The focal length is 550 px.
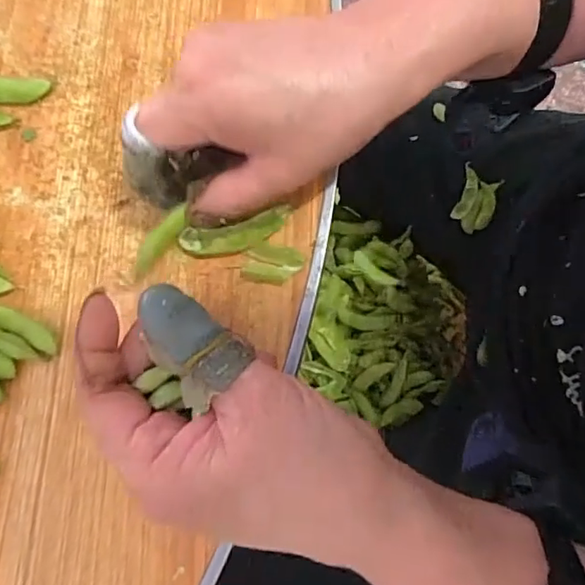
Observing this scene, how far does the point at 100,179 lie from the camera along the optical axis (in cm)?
28.5

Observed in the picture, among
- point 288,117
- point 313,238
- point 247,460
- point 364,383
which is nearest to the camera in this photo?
point 247,460

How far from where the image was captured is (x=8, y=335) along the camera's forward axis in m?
0.266

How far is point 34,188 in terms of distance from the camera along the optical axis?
28.6 centimetres

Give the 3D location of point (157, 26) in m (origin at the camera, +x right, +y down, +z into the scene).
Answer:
(-0.076, -0.150, 0.295)

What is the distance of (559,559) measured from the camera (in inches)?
8.95

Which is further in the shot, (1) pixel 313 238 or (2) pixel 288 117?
(1) pixel 313 238

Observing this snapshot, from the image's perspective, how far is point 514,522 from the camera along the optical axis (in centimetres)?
23.1

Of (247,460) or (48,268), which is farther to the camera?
(48,268)

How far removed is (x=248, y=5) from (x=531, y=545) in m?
0.295

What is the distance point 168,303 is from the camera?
199 mm

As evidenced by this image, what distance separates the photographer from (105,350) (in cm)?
21.2

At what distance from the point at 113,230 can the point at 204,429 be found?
0.431 ft

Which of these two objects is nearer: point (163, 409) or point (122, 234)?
point (163, 409)

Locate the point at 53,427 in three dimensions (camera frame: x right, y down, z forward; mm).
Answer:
(-115, 63, 269)

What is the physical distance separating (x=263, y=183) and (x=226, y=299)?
0.067m

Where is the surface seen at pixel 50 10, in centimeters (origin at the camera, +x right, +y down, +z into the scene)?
(-13.7, -16.1, 29.9)

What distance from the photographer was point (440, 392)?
1.643ft

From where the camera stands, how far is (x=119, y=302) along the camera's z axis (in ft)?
0.904

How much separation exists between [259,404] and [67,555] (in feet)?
0.465

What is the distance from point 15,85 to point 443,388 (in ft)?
1.349

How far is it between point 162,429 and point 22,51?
23.2 centimetres

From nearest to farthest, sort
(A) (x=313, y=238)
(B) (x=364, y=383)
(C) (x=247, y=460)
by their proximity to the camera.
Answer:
(C) (x=247, y=460), (A) (x=313, y=238), (B) (x=364, y=383)
